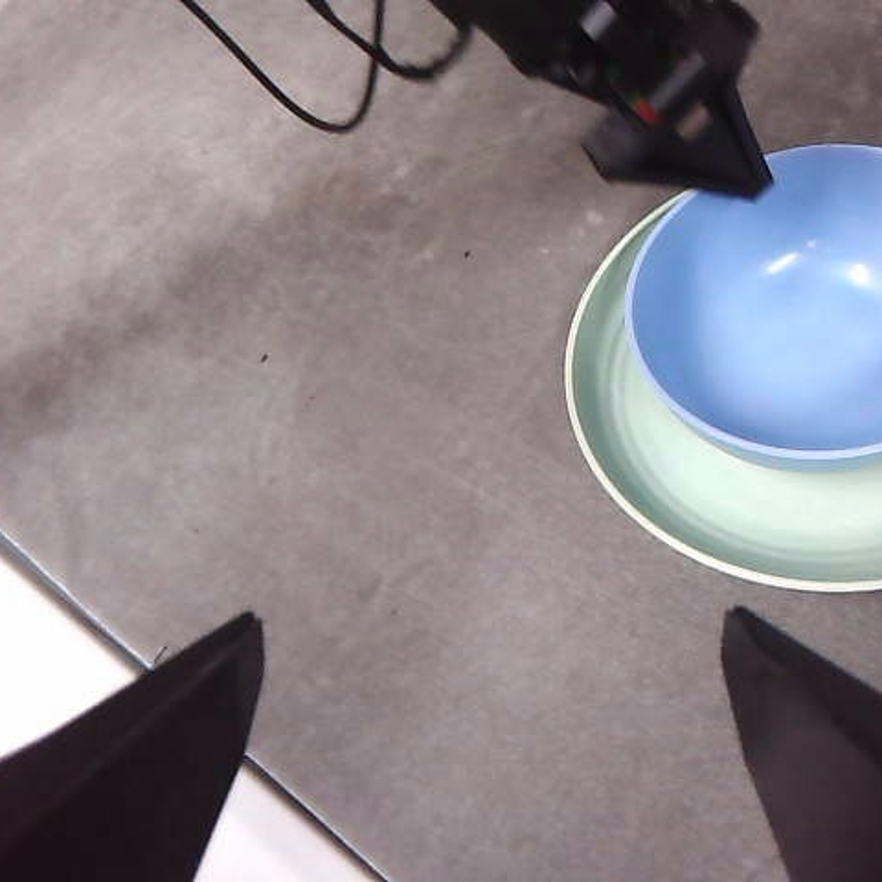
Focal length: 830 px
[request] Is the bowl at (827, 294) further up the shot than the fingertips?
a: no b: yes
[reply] b
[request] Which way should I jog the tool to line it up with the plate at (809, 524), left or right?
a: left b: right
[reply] b
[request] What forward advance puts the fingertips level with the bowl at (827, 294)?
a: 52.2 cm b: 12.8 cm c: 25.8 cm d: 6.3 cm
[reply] c
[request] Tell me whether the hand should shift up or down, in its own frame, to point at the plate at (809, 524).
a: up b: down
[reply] b
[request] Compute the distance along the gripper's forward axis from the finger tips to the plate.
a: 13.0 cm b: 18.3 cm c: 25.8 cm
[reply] b
